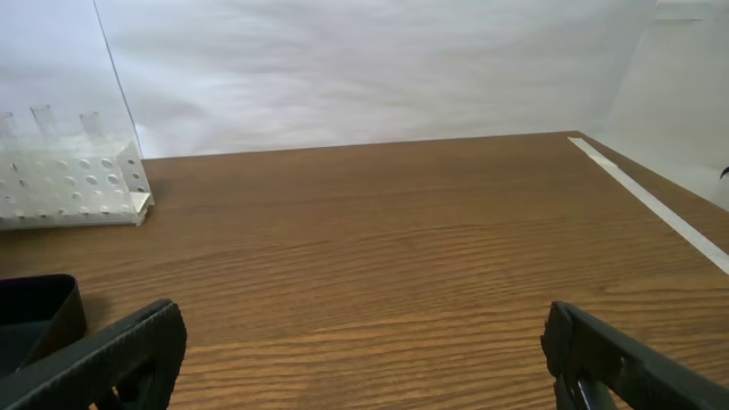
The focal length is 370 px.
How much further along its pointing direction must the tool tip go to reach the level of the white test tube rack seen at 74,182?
about 26.1 cm
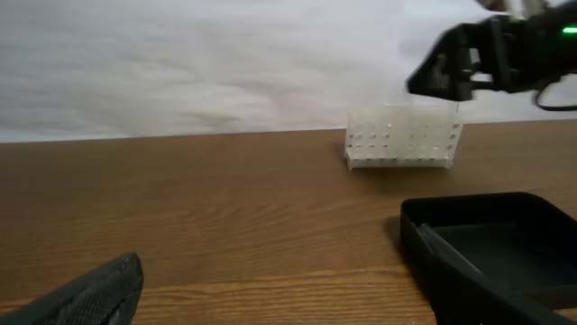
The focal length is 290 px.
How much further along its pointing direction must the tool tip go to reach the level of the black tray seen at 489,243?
about 20.4 cm
